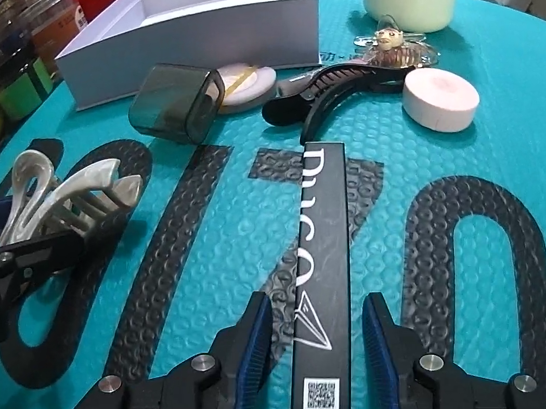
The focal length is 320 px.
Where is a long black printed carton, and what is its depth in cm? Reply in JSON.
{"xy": [324, 278], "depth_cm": 10.6}
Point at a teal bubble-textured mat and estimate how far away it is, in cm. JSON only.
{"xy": [506, 153], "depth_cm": 17.6}
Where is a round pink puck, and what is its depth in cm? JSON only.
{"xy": [441, 101], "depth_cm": 17.0}
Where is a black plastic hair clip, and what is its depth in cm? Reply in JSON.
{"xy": [324, 91], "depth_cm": 17.9}
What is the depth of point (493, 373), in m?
0.107
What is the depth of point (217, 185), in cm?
16.3
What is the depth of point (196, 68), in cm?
16.3
